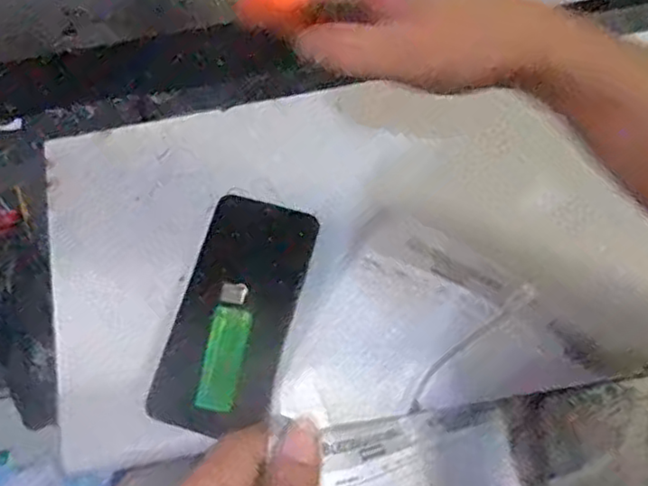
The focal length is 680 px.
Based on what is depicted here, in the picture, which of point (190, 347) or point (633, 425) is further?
point (633, 425)

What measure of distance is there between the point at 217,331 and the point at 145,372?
57 millimetres

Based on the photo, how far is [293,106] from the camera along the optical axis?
511mm

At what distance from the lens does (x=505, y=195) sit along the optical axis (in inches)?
19.30

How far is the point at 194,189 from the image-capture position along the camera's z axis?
19.40 inches

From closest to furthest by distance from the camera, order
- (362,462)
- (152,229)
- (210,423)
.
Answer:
1. (362,462)
2. (210,423)
3. (152,229)

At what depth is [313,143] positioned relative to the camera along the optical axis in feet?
1.638

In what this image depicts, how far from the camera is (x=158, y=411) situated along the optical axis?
433mm

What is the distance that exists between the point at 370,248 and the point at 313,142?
0.239 metres

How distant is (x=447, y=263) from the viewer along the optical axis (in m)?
0.314

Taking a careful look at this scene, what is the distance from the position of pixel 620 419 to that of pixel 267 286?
0.916ft

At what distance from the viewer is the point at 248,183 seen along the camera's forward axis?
0.493m

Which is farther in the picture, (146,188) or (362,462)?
(146,188)

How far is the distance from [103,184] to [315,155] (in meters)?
0.160

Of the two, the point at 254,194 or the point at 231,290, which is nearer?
the point at 231,290

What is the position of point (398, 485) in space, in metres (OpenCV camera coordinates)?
(0.037, 0.122, 0.341)

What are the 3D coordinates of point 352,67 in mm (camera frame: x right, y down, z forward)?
(14, -85, 328)

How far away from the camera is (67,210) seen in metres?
0.492

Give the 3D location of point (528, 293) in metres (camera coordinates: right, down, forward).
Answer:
(0.111, 0.027, 0.372)

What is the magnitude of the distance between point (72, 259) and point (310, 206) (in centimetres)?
17.6

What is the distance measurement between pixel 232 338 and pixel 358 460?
15.4 centimetres

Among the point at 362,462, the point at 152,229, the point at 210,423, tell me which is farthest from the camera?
the point at 152,229

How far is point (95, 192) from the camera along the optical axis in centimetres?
49.5
